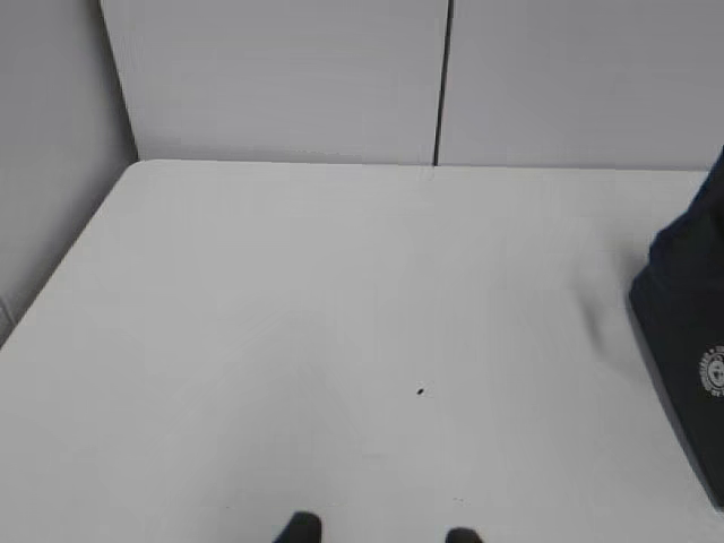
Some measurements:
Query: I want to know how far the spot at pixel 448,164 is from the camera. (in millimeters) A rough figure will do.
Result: 691
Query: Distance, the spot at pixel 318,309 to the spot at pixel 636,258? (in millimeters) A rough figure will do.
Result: 317
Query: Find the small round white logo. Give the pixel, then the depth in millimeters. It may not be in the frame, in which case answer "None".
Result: 713,375, 390 millimetres
